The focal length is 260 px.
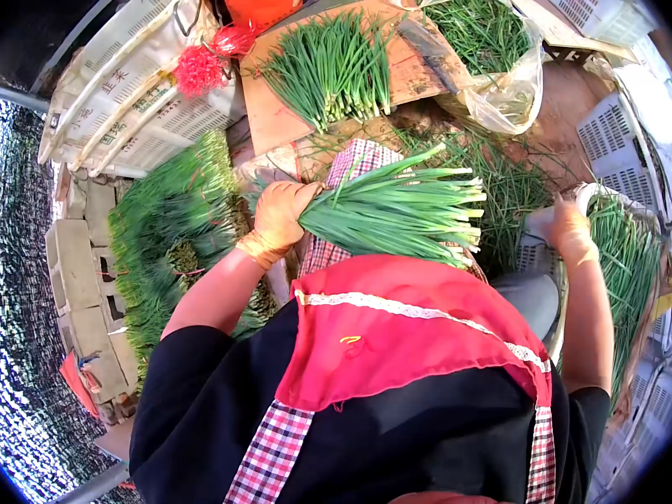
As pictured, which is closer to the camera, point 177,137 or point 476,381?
point 476,381

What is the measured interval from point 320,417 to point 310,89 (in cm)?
57.9

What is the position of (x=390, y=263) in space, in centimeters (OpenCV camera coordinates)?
(4.9, 1.0, 22.8)

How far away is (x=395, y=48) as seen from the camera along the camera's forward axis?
47.3cm

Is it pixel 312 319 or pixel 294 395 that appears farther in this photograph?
pixel 312 319

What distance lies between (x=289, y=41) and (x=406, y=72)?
1.060 ft

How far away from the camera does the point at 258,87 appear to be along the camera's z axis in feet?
1.83

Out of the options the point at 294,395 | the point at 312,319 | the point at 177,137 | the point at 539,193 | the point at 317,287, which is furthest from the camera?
the point at 177,137

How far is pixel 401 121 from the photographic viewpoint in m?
0.73

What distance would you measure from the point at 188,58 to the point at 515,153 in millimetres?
964

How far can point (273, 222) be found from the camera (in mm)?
332

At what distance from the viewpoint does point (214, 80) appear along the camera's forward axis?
463mm

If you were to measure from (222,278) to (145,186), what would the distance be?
0.89 meters

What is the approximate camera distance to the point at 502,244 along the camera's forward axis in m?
0.64

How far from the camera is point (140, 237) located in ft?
2.83

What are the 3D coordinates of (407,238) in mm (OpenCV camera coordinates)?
(81, -15, 284)

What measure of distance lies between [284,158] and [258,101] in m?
0.24

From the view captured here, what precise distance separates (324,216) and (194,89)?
496 millimetres

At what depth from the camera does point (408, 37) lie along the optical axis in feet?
1.50

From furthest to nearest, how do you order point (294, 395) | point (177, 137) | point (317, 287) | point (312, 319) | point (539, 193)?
point (177, 137), point (539, 193), point (317, 287), point (312, 319), point (294, 395)

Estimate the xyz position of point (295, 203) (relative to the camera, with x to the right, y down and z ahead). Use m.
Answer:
(-0.052, -0.063, 0.329)

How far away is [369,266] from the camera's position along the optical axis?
0.23m
